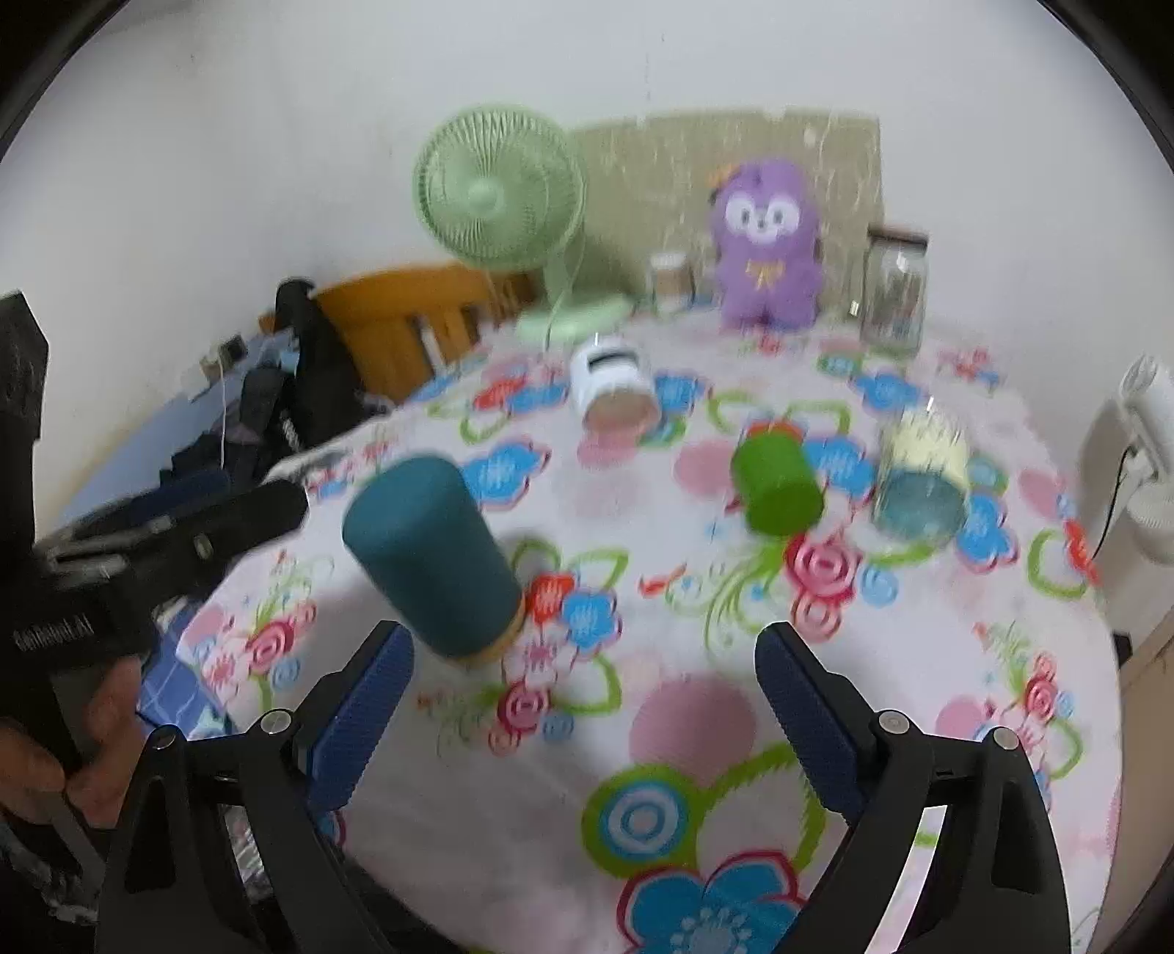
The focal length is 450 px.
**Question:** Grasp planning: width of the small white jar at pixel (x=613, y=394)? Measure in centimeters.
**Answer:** 6.4 centimeters or so.

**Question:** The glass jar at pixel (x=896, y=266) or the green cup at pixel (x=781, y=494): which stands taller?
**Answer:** The glass jar is taller.

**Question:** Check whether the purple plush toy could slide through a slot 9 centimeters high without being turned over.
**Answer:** no

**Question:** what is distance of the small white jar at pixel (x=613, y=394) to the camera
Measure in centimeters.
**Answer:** Estimated at 32.7 centimeters.

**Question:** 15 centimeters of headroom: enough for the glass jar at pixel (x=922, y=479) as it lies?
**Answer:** yes

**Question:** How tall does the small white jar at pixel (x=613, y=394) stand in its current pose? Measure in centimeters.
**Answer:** It's 6.7 centimeters tall.

